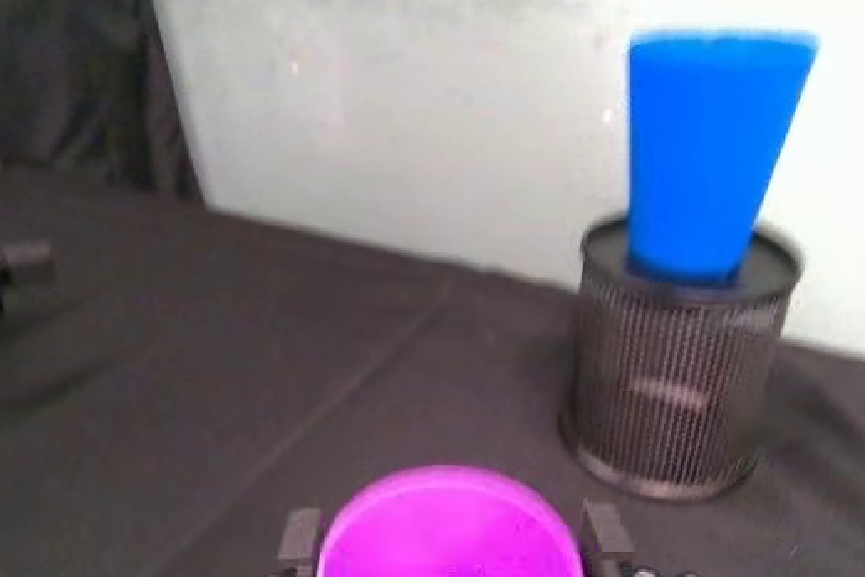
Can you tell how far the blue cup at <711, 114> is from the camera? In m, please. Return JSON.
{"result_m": 0.218}
